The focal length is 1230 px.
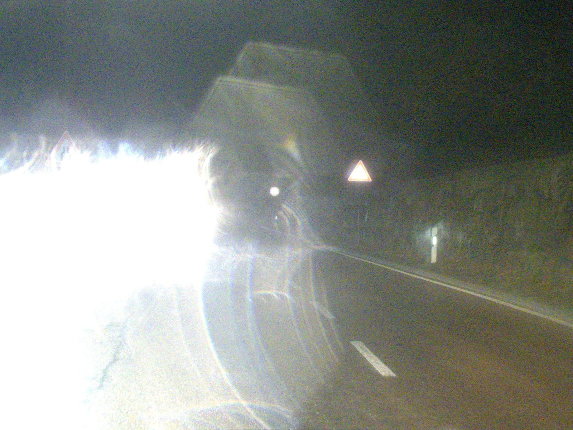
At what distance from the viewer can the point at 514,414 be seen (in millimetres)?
9334

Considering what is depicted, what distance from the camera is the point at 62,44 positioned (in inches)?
983

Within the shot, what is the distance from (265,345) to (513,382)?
370cm

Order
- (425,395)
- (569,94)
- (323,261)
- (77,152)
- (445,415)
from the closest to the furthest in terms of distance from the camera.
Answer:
(445,415)
(425,395)
(77,152)
(569,94)
(323,261)

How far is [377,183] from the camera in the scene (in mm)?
43779

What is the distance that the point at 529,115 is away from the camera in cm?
3845

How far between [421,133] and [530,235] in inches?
1126

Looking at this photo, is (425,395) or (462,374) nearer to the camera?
(425,395)

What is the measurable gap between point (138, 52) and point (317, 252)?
1969 centimetres

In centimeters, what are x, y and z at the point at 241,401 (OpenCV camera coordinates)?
(-36, 150, 992)

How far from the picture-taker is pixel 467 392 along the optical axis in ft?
34.1

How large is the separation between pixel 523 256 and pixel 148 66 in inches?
334

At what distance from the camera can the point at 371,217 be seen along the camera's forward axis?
43.8m

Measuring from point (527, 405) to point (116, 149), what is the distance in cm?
1667

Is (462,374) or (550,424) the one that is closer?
(550,424)

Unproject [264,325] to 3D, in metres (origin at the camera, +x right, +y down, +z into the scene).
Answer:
(-0.30, 1.47, 16.41)

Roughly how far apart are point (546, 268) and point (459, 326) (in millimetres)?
6542

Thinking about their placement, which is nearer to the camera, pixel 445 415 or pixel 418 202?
pixel 445 415

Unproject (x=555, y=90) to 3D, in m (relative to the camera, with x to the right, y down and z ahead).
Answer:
(7.57, -3.47, 34.51)

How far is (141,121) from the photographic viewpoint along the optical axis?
83.2 feet

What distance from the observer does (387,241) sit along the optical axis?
143 feet

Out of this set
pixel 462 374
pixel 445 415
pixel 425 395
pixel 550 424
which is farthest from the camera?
pixel 462 374

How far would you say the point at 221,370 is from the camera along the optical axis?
11.4m
